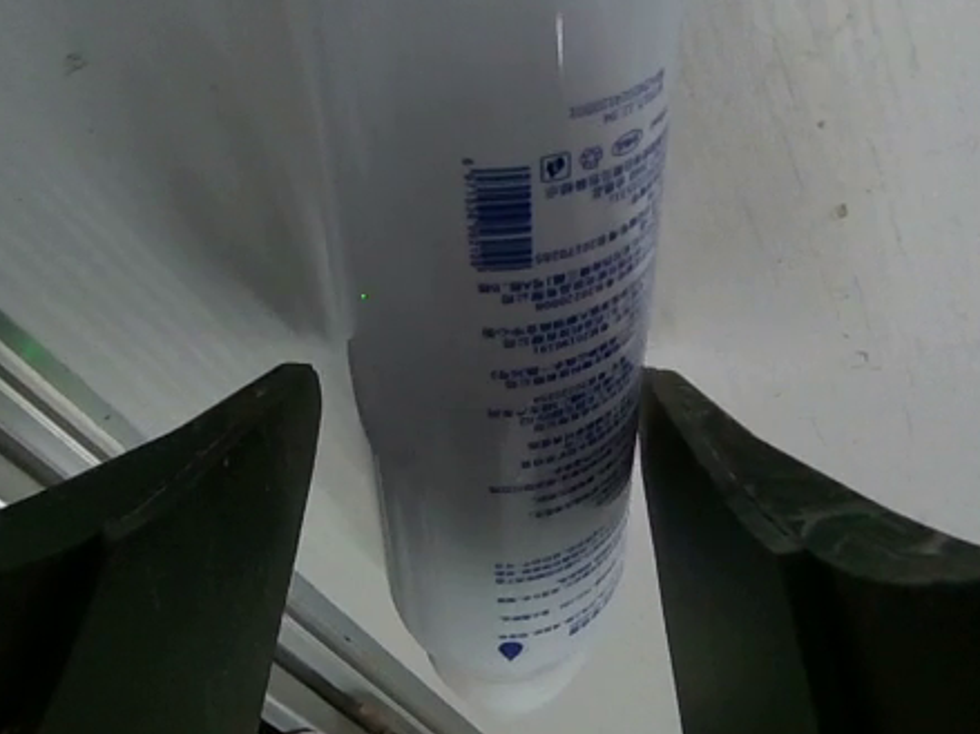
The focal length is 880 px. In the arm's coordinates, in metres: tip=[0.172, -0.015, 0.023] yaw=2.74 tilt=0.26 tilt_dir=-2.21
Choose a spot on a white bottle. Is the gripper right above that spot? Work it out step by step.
White bottle: pixel (485, 14)
Going straight down, the gripper lands at: (474, 383)
Offset right in the image ≈ 0.003 m
Offset up in the image ≈ 0.072 m
Image right, in the arm's axes = (cos(yaw), sin(yaw)) = (cos(2.74), sin(2.74)) = (-0.920, 0.391)
Image up, in the arm's axes = (-sin(yaw), cos(yaw)) = (-0.391, -0.920)
Move = offset right × image right + offset up × image up = 0.003 × (-0.920, 0.391) + 0.072 × (-0.391, -0.920) = (-0.031, -0.065) m
Goal = tip + move = (0.172, -0.015) + (-0.031, -0.065) = (0.141, -0.080) m
Distance to move = √((-0.031)² + (-0.065)²) = 0.072 m
Lined up (within 0.02 m)? 0.072 ≥ 0.02, so no
